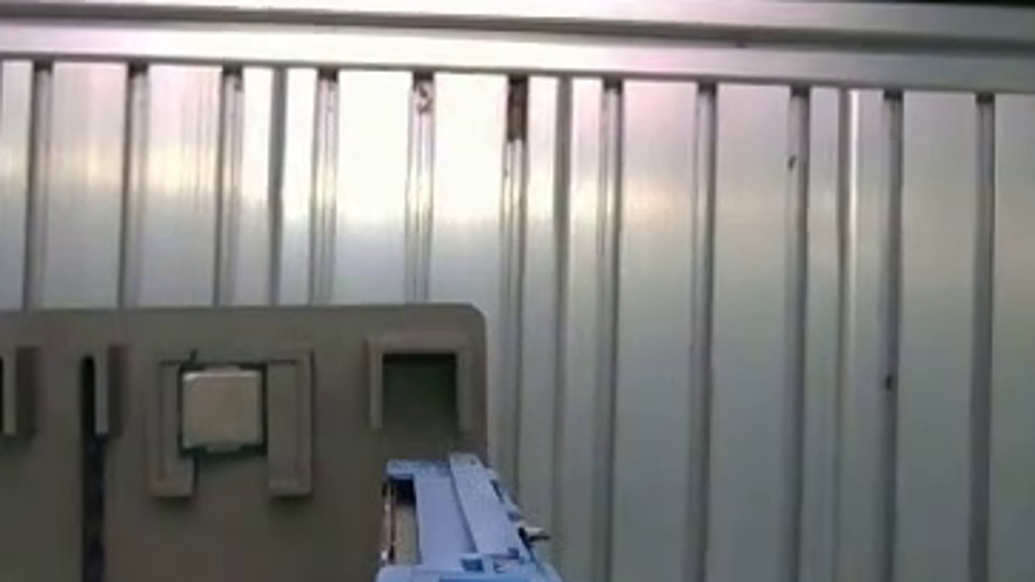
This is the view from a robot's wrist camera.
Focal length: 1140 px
Give me the range from the camera to the small square CPU chip at (218, 409). 45.3cm
would the small square CPU chip at (218, 409) be more than 1cm across yes
So how far away from us is the slatted metal table at (859, 449) in this picture? 47.7cm
How far is it from the small square CPU chip at (218, 409) over to the slatted metal table at (859, 449)? 26.9cm
